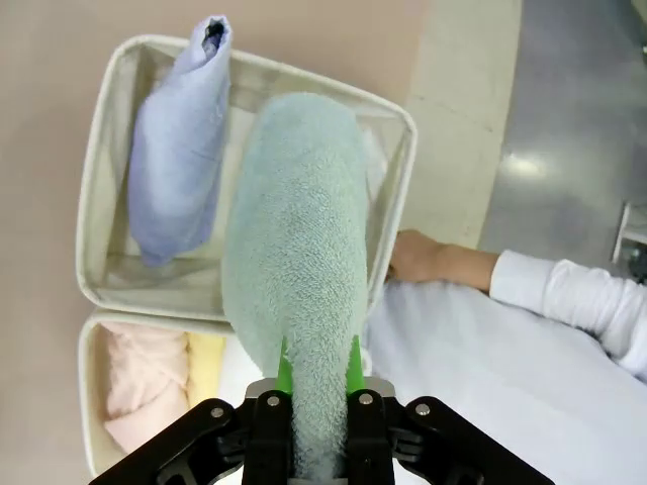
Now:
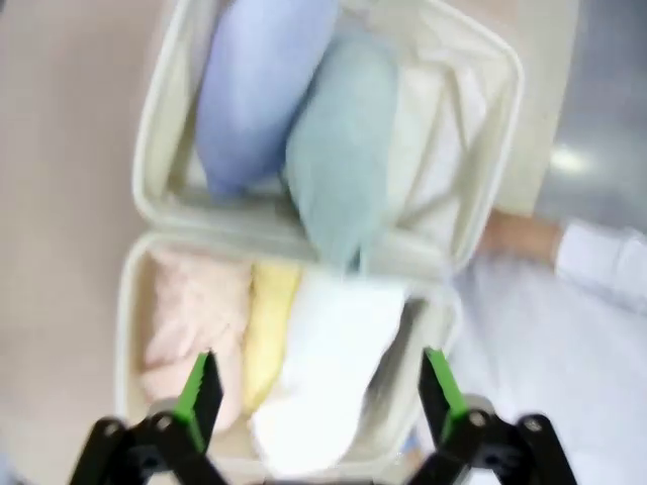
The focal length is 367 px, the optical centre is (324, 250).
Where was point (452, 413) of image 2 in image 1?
on the gripper
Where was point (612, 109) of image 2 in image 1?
[558, 115]
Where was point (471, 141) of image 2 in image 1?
[376, 195]
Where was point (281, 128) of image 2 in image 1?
[195, 210]
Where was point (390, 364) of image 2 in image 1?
hidden
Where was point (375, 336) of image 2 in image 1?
hidden
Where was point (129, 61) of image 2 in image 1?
[67, 146]
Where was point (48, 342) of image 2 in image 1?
[24, 396]
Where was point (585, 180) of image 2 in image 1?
[536, 188]
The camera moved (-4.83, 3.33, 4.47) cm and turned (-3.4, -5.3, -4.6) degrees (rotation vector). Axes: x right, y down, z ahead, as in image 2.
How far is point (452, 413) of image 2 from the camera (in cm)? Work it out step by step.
Match in image 1: it moves with the camera, so can't triangulate
Depth by eye ≈ 9.4 cm
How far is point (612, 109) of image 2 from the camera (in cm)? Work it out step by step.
Match in image 1: (558, 115)
Lens distortion: too large to triangulate
Depth by eye ≈ 148.7 cm
